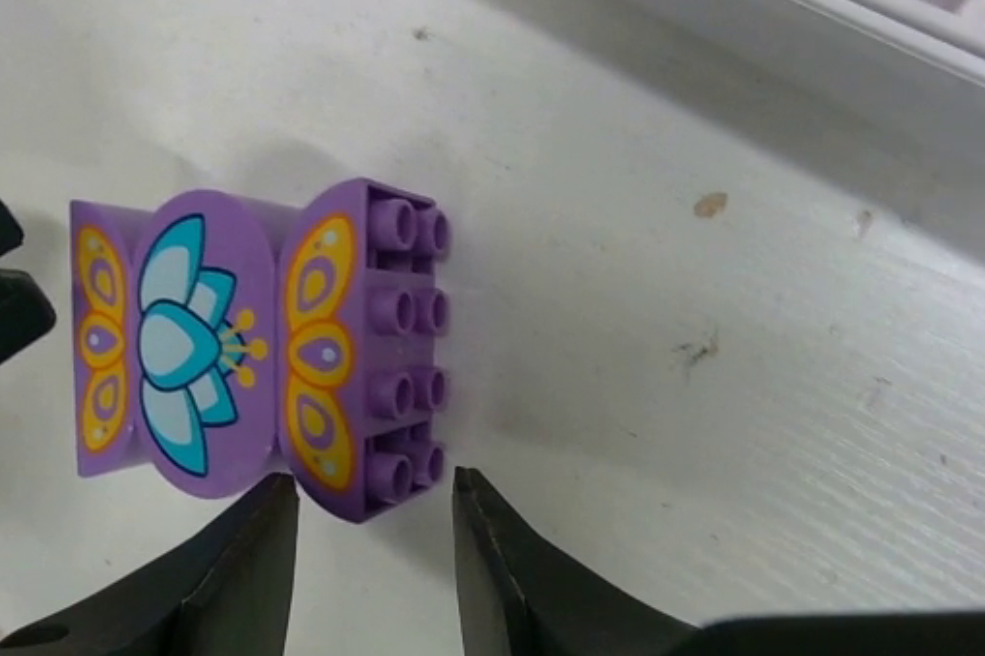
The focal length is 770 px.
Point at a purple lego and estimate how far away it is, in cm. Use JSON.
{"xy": [213, 362], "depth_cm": 15.2}
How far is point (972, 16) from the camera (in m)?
0.113
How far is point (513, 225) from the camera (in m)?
0.155
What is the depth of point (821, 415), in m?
0.132
